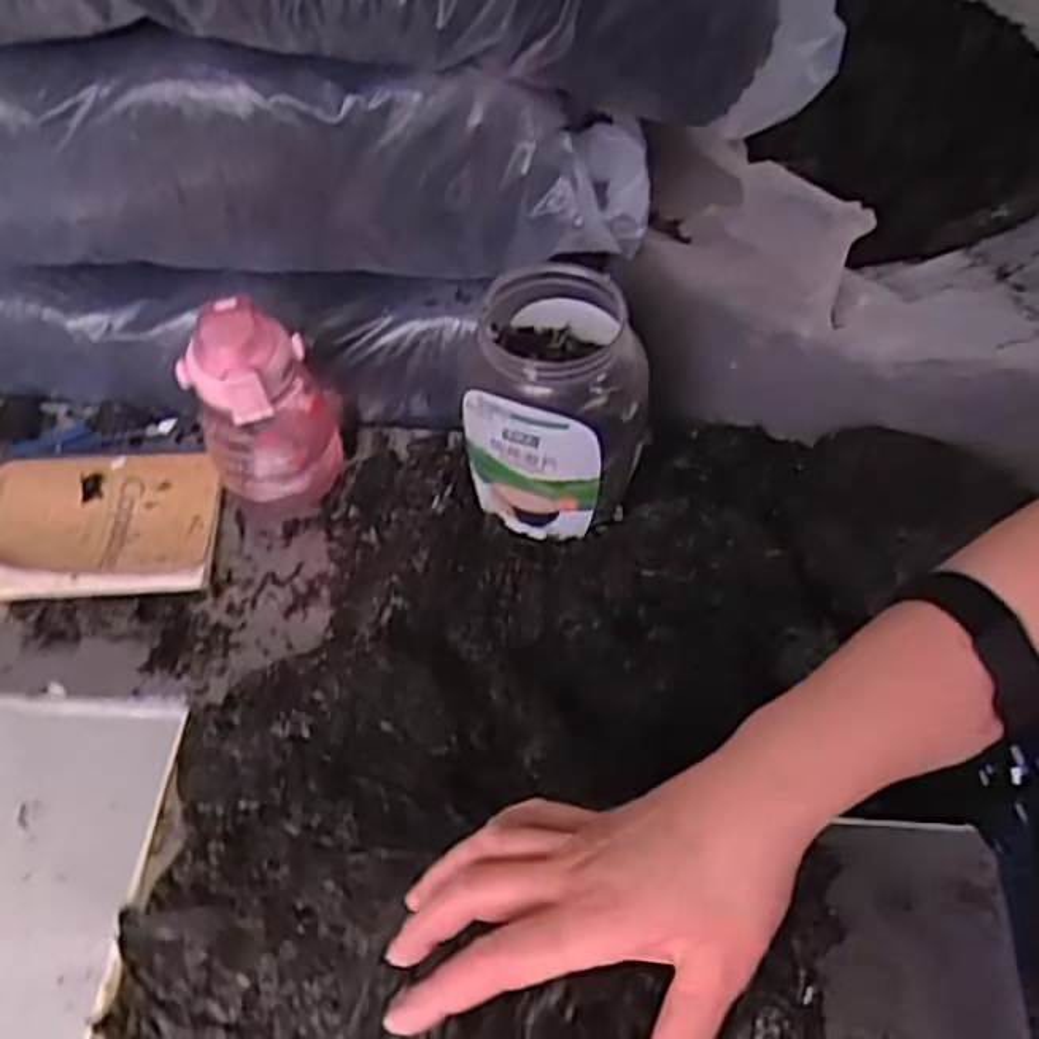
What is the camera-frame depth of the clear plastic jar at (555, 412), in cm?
79.2
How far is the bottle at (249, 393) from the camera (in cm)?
82.4
